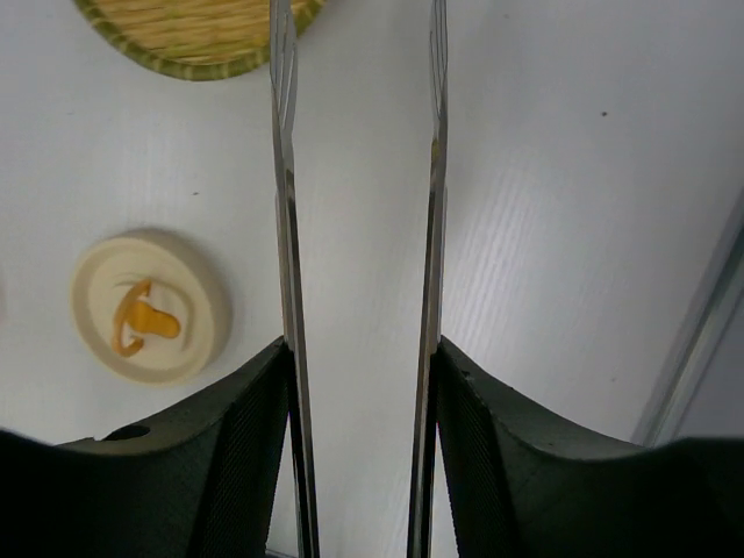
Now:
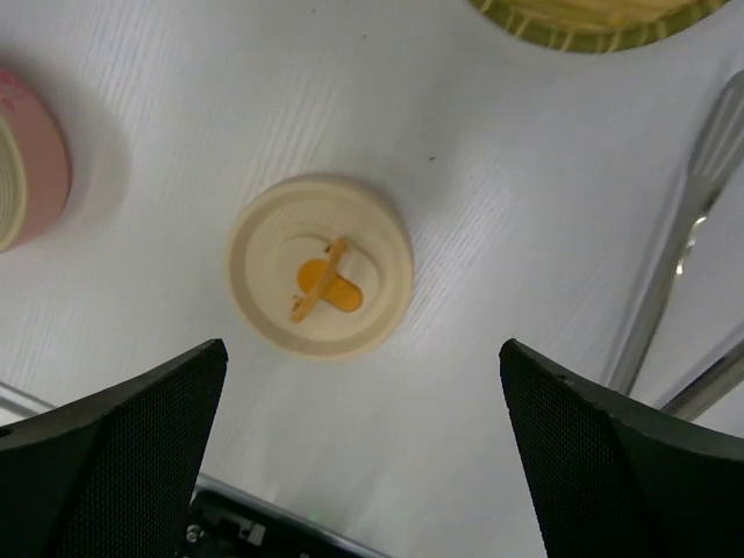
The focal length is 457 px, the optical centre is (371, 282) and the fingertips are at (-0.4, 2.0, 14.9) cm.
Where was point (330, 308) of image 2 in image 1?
[158, 338]
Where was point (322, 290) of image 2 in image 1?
[144, 324]
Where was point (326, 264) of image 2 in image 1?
[141, 303]
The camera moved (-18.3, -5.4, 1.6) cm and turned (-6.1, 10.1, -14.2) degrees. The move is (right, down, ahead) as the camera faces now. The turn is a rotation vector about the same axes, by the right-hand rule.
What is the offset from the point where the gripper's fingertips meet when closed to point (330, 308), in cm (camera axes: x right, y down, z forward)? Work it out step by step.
Same point in image 1: (158, 338)
Lens distortion: small
With the camera's turn undone = (158, 338) rotated by (6.1, -10.1, 14.2) degrees = (49, 223)
Shift in x = 49 - 330 = -281 px
Pixels from centre = 49 - 371 = -322 px
Depth = (focal length · move right - pixels from centre · move ahead) / shift = (457 · (-18.3) - (-322) · 1.6) / (-281) = (-8363.1 - (-515.2)) / (-281) = -7847.9 / (-281) = 27.9 cm
Right of the camera = (x - centre x) · depth / focal length = (330 - 371) · 27.9 / 457 = -2.5 cm
Down from the camera = (y - centre y) · depth / focal length = (308 - 282) · 27.9 / 457 = 1.6 cm
From the fingertips = (right, down, depth) - fingertips = (-2.5, 1.6, 27.9) - (-0.4, 2.0, 14.9) = (-2.1, -0.4, 13.0) cm
Would the fingertips close on that exact spot? no
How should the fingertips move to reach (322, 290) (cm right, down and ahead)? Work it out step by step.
Same point in image 1: (144, 324)
Lens distortion: small
With the camera's turn undone = (144, 324) rotated by (6.1, -10.1, 14.2) degrees = (35, 203)
Shift in x = 35 - 322 = -287 px
Pixels from centre = 35 - 371 = -336 px
Depth = (focal length · move right - pixels from centre · move ahead) / shift = (457 · (-18.3) - (-336) · 1.6) / (-287) = (-8363.1 - (-537.6)) / (-287) = -7825.5 / (-287) = 27.3 cm
Right of the camera = (x - centre x) · depth / focal length = (322 - 371) · 27.3 / 457 = -2.9 cm
Down from the camera = (y - centre y) · depth / focal length = (290 - 282) · 27.3 / 457 = 0.5 cm
From the fingertips = (right, down, depth) - fingertips = (-2.9, 0.5, 27.3) - (-0.4, 2.0, 14.9) = (-2.5, -1.5, 12.4) cm
Would the fingertips close on that exact spot? no
